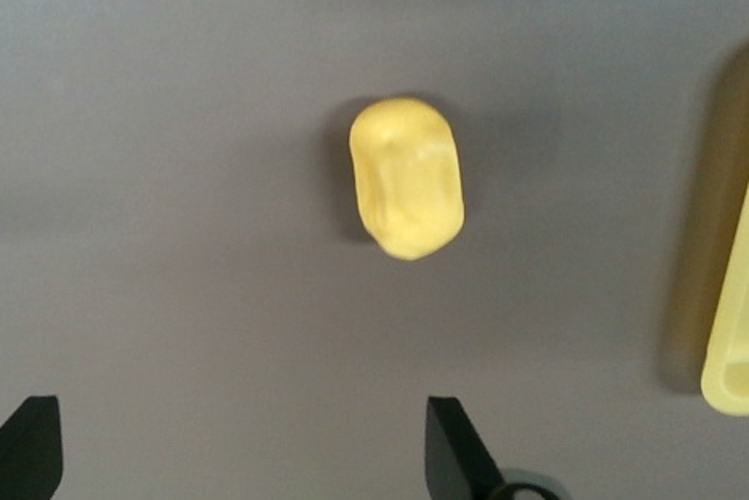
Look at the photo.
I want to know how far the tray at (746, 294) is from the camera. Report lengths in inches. 15.7 inches
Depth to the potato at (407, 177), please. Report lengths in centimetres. 30.8 centimetres
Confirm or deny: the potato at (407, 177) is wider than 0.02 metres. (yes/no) yes
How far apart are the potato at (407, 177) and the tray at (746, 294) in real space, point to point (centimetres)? 26.5 centimetres
